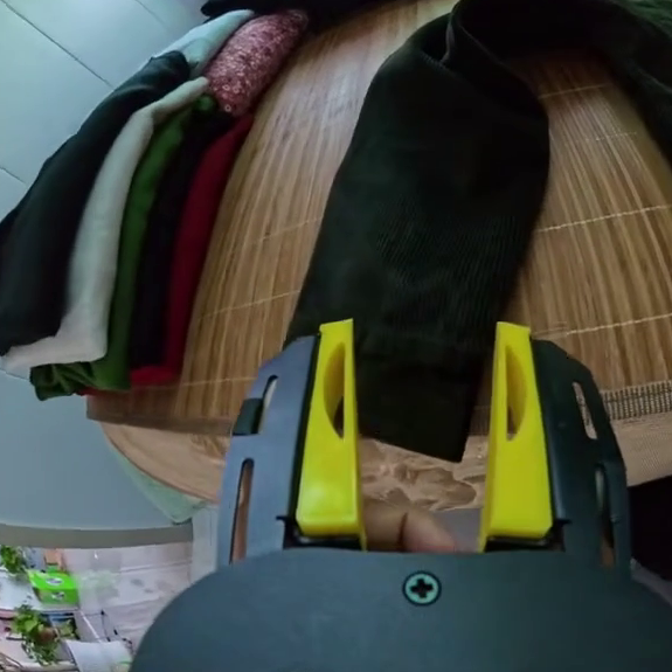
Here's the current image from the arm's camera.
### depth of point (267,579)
0.051 meters.

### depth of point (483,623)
0.037 meters.

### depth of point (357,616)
0.043 meters.

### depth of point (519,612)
0.036 meters.

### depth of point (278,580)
0.051 meters.

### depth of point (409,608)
0.042 meters.

